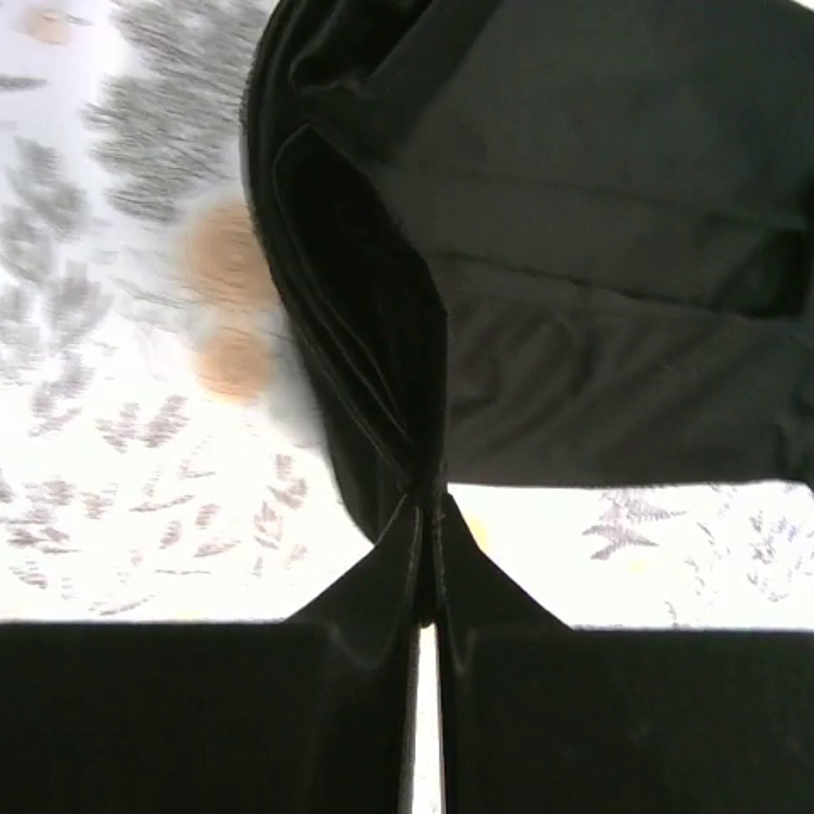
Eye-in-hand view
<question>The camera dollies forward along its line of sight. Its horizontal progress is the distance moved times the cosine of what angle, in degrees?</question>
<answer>63</answer>
